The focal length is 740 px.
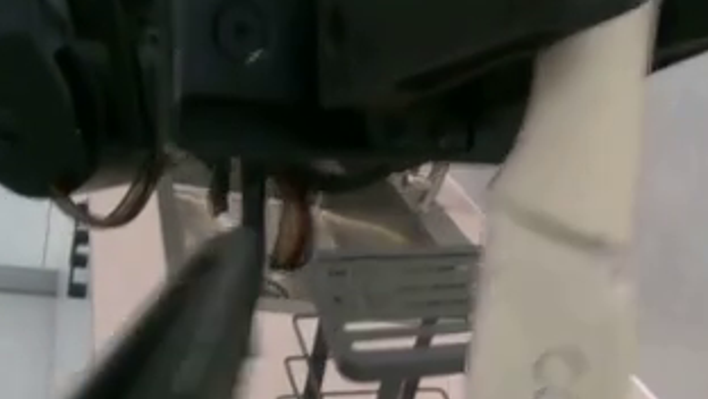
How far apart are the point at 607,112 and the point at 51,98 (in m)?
0.220

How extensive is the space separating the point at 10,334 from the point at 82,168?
5.637ft

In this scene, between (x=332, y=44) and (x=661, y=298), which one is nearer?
(x=332, y=44)

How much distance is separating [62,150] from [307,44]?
14.8cm

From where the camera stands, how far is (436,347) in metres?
0.377

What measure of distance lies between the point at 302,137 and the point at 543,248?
75mm

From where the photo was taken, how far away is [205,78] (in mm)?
167

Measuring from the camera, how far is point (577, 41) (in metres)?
0.119

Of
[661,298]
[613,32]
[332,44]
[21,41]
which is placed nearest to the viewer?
[613,32]

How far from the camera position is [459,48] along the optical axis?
0.428 feet

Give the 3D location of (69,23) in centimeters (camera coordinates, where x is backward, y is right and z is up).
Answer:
(-28.5, -10.0, 6.2)

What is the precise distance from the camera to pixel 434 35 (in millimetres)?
135

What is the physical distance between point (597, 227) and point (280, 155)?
0.085m

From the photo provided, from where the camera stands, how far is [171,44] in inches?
6.57

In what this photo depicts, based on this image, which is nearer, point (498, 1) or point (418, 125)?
point (498, 1)

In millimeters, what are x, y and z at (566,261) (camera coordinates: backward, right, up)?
(-124, 36, -11)

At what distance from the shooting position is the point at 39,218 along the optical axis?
6.018 ft

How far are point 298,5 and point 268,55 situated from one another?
0.013 m

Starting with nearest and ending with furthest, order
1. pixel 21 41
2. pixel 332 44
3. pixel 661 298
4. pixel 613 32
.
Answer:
pixel 613 32 < pixel 332 44 < pixel 21 41 < pixel 661 298

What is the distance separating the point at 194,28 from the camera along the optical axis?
166mm

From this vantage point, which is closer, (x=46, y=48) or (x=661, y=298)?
(x=46, y=48)

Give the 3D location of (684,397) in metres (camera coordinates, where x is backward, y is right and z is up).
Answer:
(-0.764, 0.363, -0.218)

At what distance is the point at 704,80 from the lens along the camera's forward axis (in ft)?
2.663
